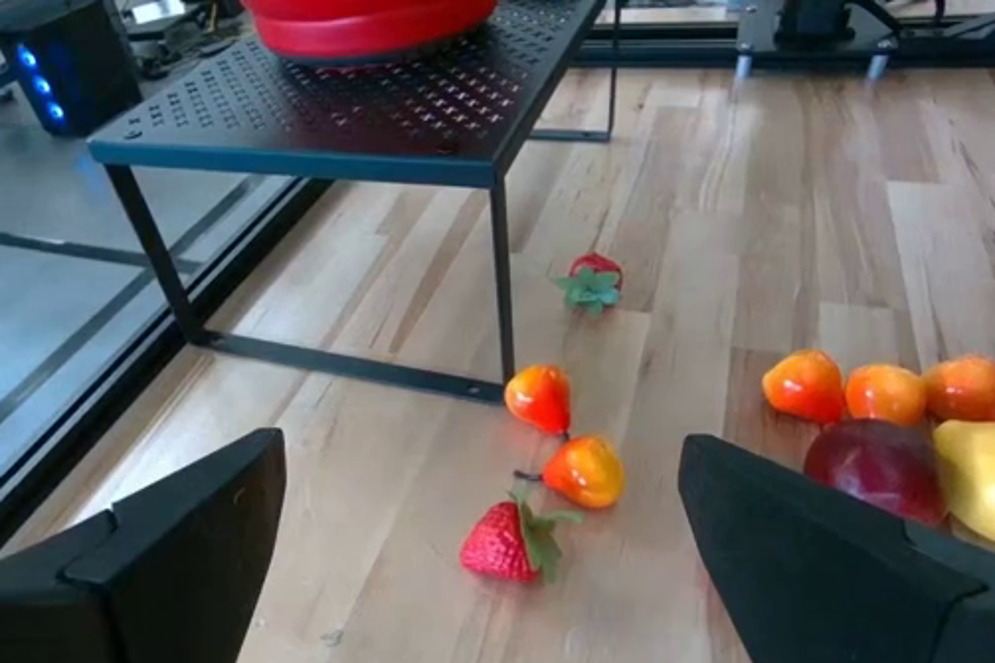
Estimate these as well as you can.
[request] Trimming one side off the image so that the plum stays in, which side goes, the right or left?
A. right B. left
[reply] B. left
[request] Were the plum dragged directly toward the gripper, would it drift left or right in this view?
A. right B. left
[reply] B. left
